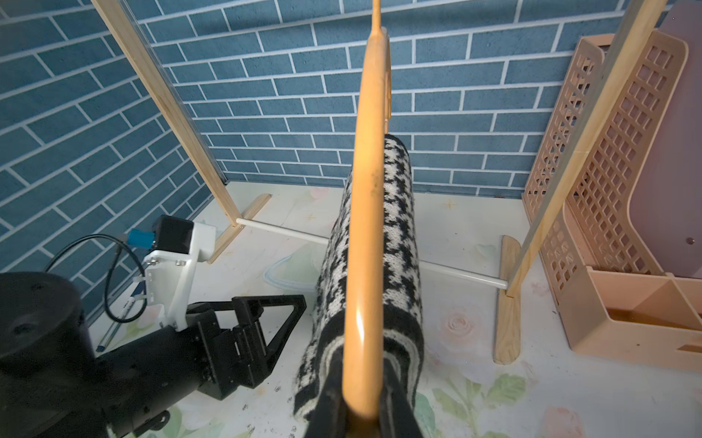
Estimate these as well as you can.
What's the distance from my viewpoint to the spot at pixel (256,261)?
about 21.7 inches
Would you say the spot at pixel (520,356) lies more than 8 inches from where the camera is? (yes/no)
yes
How far is the spot at pixel (482,228) from where the picture was taken?
about 20.2 inches
How far are the spot at pixel (482,228) and the spot at pixel (588,345) from each other?
about 9.5 inches
depth from camera for the spot at pixel (588,345)
about 12.3 inches
If I drew a straight line from the spot at pixel (520,356) to the spot at pixel (226,289), how long would it be?
about 20.6 inches
Which of these two is further from the camera: the spot at pixel (584,424), the spot at pixel (226,289)?
the spot at pixel (226,289)
Q: distance between the spot at pixel (631,417) and the spot at pixel (256,261)?
about 24.3 inches
